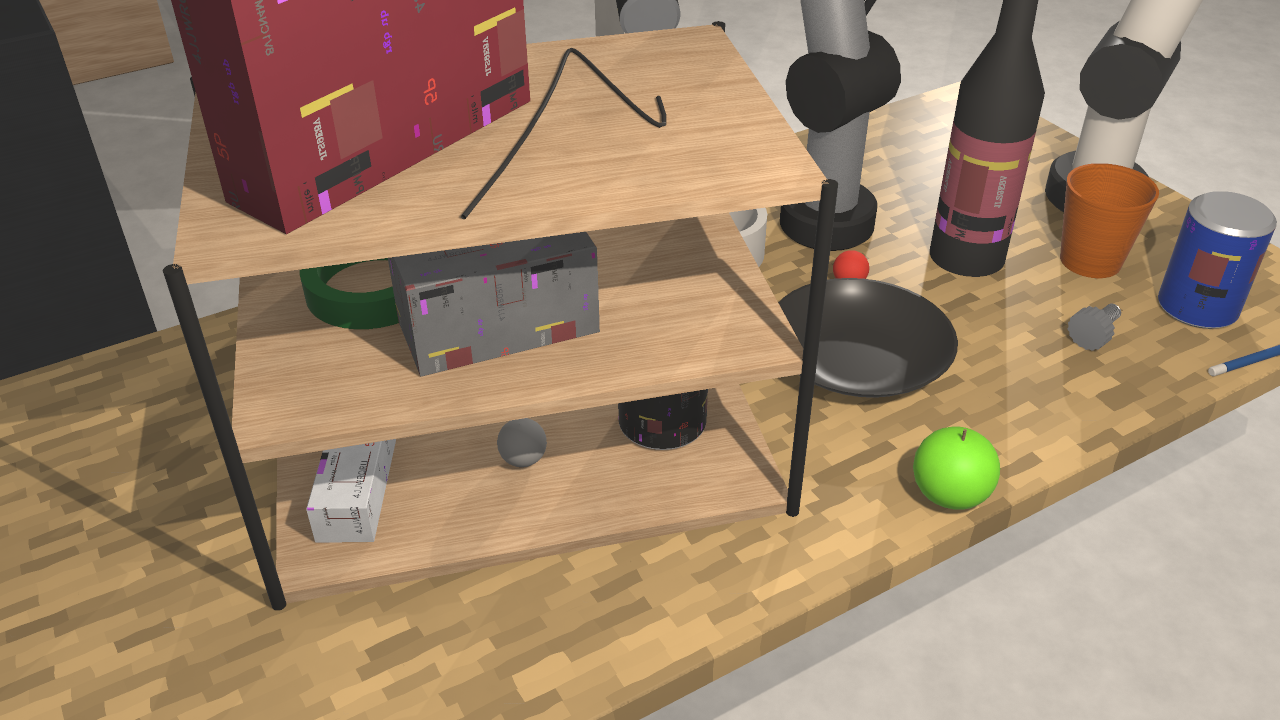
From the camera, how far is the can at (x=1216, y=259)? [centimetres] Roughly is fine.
105 cm
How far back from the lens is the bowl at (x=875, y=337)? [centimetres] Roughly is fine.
108 cm
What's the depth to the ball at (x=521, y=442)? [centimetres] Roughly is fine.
91 cm
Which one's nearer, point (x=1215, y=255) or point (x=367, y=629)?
point (x=367, y=629)
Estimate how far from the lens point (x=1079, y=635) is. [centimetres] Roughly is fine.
159 cm
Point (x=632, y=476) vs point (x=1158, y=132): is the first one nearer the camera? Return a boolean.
true
